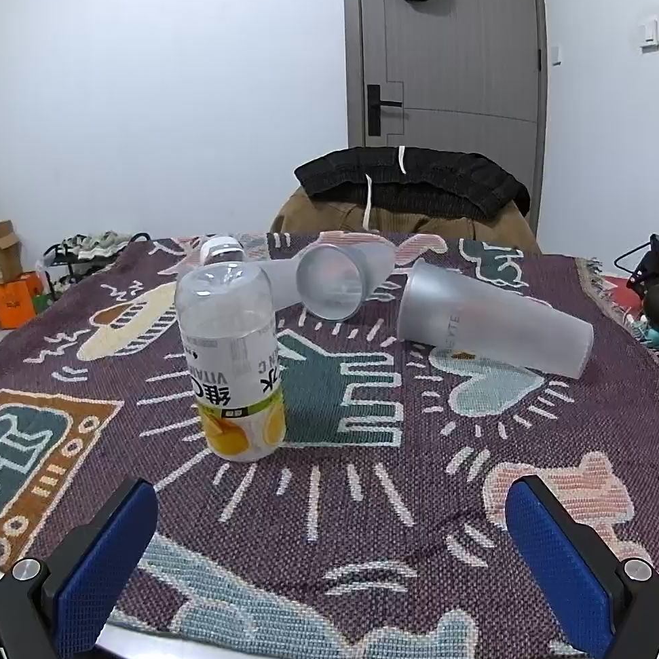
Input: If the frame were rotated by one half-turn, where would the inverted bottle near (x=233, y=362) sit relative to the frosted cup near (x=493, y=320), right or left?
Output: Right
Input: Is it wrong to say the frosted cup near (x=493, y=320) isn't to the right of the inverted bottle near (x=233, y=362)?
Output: Yes
